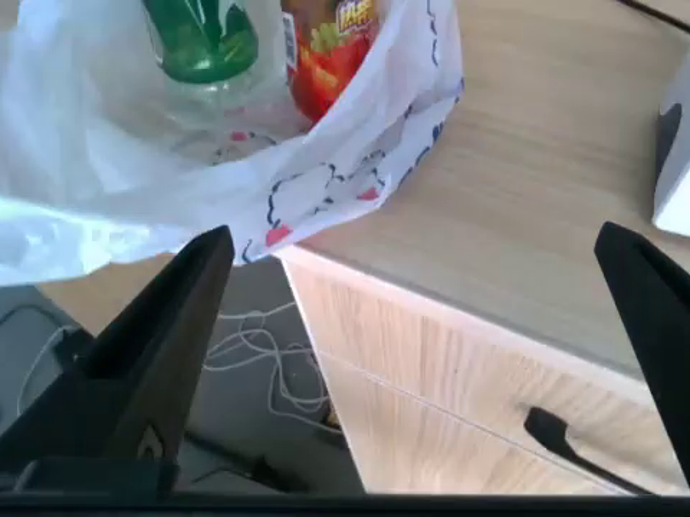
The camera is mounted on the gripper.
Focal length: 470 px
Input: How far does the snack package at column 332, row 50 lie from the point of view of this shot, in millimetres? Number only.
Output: 260
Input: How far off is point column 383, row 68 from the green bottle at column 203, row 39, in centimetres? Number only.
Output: 12.6
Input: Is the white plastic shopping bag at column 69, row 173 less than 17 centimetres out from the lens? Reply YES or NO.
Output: NO
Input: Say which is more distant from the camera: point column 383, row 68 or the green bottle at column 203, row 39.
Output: green bottle at column 203, row 39
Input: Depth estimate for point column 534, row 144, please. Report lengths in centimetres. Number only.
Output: 27.2
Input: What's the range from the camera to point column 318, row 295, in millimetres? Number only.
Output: 281
